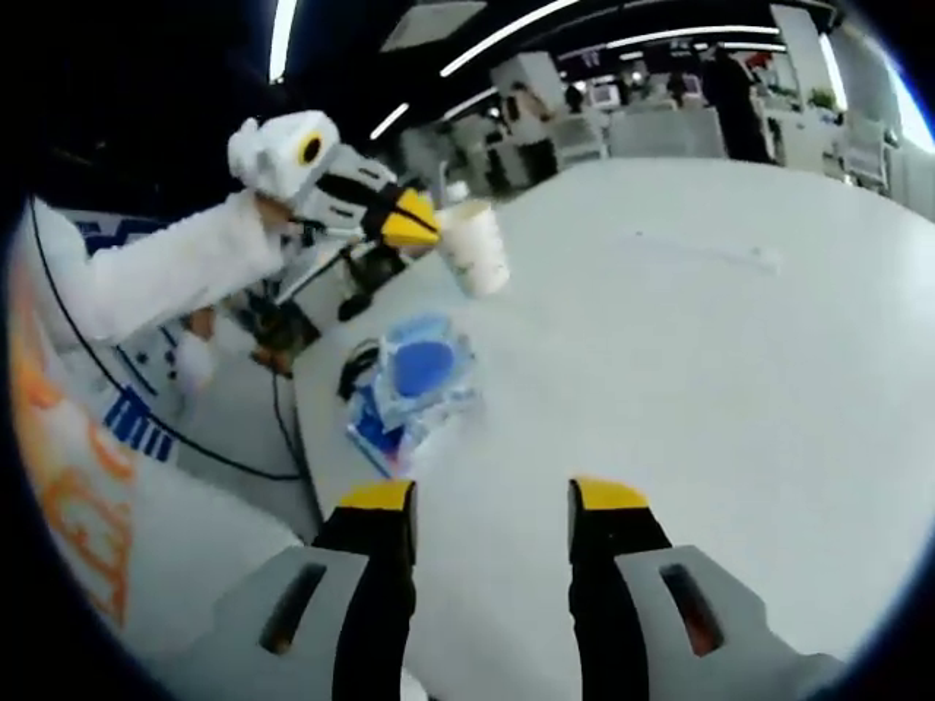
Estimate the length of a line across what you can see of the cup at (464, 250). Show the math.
Real size ≈ 5.6 cm
Edges: (443, 257), (502, 240)
Size in pixels = √((502 − 443)² + (257 − 240)²) = 61 px
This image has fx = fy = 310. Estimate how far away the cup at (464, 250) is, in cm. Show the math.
Depth = focal length × real size ÷ size in pixels = 310 × 5.6 ÷ 61 = 28.5 cm
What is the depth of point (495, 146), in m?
3.463
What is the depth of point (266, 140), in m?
0.148
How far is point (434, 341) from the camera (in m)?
0.397
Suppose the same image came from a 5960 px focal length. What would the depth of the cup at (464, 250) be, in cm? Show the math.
Depth = focal length × real size ÷ size in pixels = 5960 × 5.6 ÷ 61 = 547.1 cm
